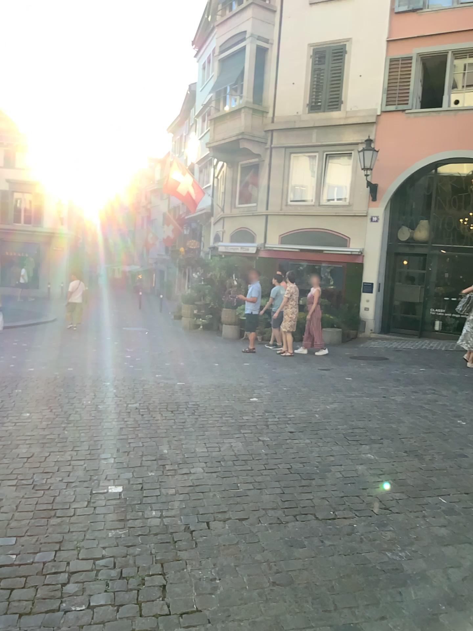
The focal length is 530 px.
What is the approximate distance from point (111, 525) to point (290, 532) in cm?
99

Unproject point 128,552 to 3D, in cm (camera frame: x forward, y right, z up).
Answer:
(264, -54, -122)

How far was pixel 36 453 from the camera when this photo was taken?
13.2 feet

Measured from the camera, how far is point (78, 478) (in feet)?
11.7

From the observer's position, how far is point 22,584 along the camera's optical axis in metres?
2.34

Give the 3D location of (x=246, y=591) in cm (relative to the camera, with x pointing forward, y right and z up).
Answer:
(232, 5, -124)

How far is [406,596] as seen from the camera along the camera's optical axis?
7.58 feet

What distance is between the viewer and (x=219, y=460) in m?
4.02

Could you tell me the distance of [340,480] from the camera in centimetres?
371

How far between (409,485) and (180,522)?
1.66 metres

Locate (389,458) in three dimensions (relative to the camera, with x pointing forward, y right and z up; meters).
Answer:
(4.23, 1.23, -1.20)

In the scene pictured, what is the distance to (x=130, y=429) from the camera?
470 centimetres

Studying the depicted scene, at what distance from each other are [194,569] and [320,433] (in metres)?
2.51

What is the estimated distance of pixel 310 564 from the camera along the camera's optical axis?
256 centimetres

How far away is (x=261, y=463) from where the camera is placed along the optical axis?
400 centimetres
